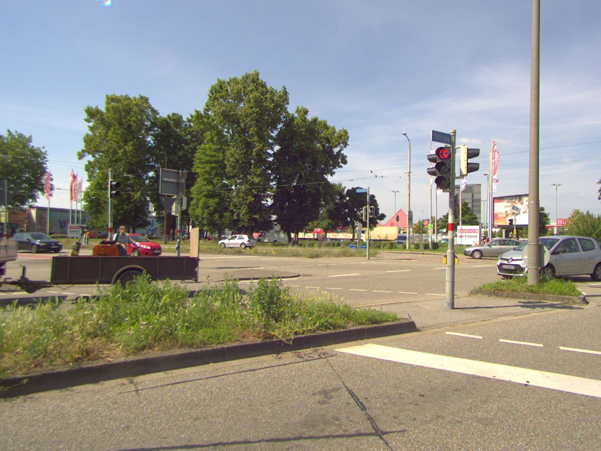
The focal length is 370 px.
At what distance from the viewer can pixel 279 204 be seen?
5302cm

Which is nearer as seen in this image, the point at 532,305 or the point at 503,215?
the point at 532,305

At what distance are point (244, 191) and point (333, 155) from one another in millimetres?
14191

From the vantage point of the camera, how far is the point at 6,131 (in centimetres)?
7599

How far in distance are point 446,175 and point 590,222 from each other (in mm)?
49636

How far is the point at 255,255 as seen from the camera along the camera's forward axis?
2328 centimetres

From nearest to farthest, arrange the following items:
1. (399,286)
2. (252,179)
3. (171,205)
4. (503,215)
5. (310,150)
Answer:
(399,286)
(171,205)
(503,215)
(252,179)
(310,150)

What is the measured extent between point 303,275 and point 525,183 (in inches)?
297

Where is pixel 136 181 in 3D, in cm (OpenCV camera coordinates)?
(-2485, -643, 5665)

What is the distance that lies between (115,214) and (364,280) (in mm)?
58495

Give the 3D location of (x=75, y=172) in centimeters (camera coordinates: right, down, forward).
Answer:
(-4167, -937, 6900)

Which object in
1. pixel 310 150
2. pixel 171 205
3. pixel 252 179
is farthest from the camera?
pixel 310 150

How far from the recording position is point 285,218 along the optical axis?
51.6m

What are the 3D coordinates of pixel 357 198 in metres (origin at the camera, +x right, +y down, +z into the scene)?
(8.27, -3.79, 54.03)

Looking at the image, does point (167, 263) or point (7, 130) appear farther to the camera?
point (7, 130)

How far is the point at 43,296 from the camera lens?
855 centimetres

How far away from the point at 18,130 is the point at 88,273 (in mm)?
90503

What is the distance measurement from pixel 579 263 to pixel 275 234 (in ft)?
185

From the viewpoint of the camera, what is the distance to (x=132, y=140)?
5432 centimetres

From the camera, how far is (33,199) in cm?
7650

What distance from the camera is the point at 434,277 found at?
495 inches

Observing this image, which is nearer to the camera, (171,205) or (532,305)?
(532,305)

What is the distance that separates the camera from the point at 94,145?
183ft
